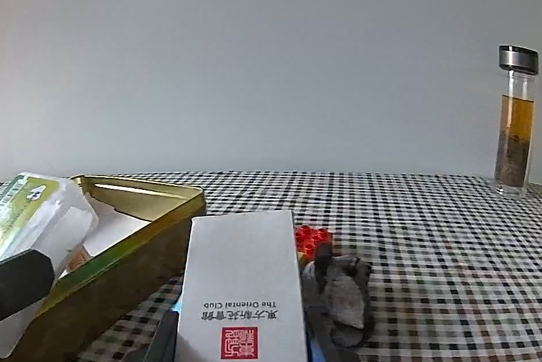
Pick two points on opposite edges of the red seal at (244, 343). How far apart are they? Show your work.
True span ≈ 1.1 cm
Edge pixels: (221, 343), (258, 343)
Span in pixels = 258 - 221 = 37 px
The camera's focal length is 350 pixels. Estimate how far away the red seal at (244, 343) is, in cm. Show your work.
Depth = focal length × true span / span in pixels = 350 × 1.1 / 37 = 10.4 cm
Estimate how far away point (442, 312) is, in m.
0.21
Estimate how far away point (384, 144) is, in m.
0.48
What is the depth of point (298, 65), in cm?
46.5
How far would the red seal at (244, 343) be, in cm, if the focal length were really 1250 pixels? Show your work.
Depth = focal length × true span / span in pixels = 1250 × 1.1 / 37 = 37.2 cm
